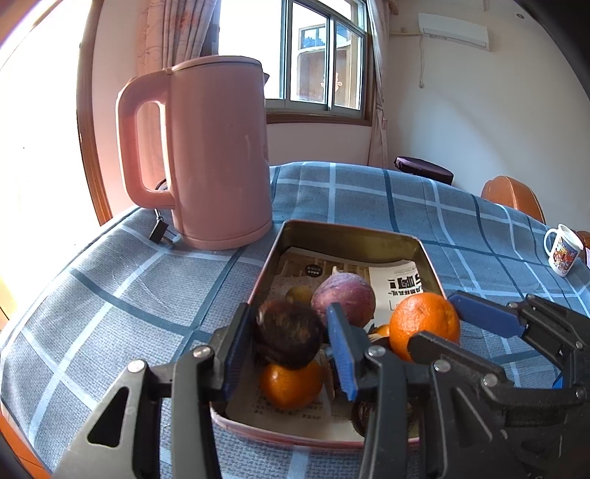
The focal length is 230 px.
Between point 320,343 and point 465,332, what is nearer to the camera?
point 320,343

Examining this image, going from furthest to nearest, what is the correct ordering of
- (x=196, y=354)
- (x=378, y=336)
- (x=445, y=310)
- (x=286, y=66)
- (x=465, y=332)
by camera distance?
(x=286, y=66) > (x=465, y=332) > (x=378, y=336) > (x=445, y=310) > (x=196, y=354)

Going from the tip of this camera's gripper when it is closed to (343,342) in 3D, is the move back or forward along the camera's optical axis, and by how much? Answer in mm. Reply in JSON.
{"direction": "back", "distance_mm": 46}

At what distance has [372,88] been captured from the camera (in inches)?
67.45

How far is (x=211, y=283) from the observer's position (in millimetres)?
219

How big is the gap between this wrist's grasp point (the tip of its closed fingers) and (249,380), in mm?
60

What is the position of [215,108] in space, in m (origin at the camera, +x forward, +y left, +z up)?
(0.189, 0.074, 0.147)

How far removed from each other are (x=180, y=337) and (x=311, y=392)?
116mm

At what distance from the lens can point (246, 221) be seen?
0.269 meters

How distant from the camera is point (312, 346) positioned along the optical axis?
111 mm

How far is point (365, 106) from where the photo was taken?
6.019 ft

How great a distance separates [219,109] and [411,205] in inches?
13.40

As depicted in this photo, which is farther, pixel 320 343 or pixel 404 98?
pixel 404 98

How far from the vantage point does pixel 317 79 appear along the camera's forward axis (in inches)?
53.15

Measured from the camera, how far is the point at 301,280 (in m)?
0.225

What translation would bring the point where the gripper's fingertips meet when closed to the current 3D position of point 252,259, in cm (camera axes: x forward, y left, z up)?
(12.3, 4.1, 2.7)

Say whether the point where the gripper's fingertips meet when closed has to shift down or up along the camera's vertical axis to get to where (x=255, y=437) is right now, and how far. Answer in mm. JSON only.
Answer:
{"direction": "down", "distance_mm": 57}

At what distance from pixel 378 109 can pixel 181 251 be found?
2.426 meters

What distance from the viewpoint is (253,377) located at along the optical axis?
13.8 centimetres

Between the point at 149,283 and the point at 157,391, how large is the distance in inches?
7.02

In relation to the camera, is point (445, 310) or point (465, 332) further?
point (465, 332)

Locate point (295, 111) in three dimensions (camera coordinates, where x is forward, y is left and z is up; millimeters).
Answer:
(1262, -49, 916)

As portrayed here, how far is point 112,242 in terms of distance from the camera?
0.760ft

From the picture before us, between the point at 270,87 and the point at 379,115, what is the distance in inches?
53.73

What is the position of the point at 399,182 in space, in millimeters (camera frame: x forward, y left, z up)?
(371, -209, 130)

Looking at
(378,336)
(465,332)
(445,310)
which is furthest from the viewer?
(465,332)

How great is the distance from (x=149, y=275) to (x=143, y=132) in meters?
0.767
